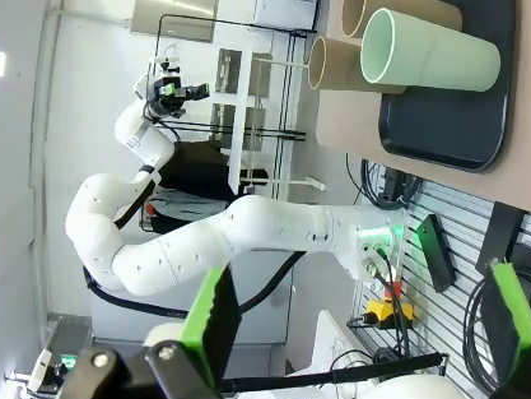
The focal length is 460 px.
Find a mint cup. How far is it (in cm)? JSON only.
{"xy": [406, 50], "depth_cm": 47.9}
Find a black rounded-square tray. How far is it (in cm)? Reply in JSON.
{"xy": [432, 125], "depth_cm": 68.4}
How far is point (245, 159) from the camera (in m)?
4.441
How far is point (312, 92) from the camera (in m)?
4.265
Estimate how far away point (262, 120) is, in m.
4.510
